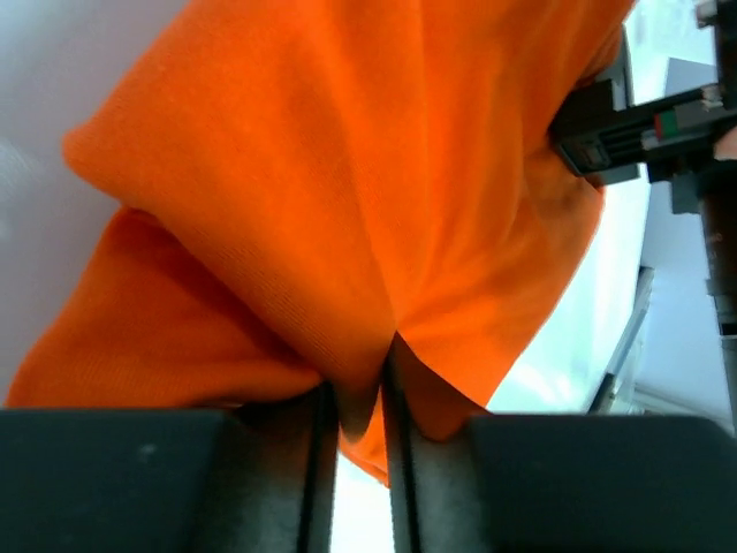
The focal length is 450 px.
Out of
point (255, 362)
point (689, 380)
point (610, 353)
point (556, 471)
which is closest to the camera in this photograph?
point (556, 471)

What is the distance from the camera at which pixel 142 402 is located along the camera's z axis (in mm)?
83

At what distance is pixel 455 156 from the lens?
5.47 inches

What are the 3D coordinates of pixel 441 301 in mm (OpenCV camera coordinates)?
(25, 8, 156)

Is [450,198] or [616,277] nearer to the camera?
[450,198]

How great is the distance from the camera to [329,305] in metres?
0.102

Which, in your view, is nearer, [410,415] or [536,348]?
[410,415]

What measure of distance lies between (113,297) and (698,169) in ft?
0.568

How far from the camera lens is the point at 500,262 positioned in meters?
0.172

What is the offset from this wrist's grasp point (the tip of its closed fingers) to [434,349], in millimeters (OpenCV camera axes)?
(26, 7, 10)

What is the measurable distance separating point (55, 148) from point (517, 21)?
0.126 metres

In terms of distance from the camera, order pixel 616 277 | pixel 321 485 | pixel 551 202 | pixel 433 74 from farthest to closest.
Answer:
pixel 616 277 > pixel 551 202 > pixel 433 74 > pixel 321 485

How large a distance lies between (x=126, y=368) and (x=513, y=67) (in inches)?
5.30

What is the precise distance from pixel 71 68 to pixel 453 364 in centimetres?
13.9

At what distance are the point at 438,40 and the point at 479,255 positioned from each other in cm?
7.1

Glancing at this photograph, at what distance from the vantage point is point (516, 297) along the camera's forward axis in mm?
184

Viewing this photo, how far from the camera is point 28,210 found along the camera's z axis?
0.078m

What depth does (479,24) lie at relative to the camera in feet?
0.425

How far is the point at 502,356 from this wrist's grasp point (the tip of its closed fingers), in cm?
7.1

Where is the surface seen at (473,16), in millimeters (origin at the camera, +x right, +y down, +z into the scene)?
(30, -75, 128)

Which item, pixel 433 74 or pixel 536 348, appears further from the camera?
pixel 536 348

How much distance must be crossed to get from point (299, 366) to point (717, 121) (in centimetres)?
13.8

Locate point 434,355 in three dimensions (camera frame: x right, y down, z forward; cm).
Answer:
(2.3, 2.7, 16.0)

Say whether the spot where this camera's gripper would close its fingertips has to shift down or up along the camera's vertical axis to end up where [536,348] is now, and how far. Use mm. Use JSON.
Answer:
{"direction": "down", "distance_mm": 32}

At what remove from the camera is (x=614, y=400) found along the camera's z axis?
632mm

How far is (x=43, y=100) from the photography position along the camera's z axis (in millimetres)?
76

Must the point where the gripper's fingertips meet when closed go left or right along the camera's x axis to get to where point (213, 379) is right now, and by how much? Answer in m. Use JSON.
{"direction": "left", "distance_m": 0.028}
